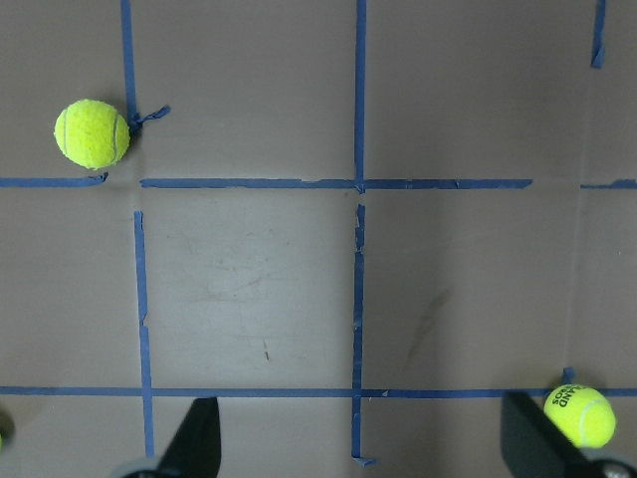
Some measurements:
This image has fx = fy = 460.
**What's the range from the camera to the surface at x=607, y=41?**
18.6 inches

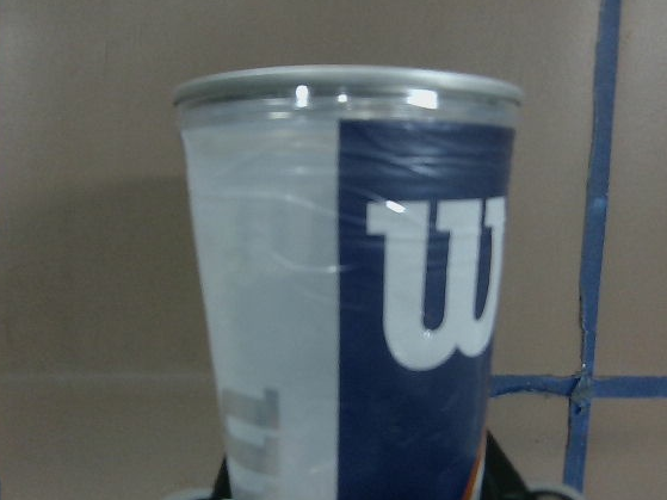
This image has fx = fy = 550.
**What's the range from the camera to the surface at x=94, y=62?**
7.6 inches

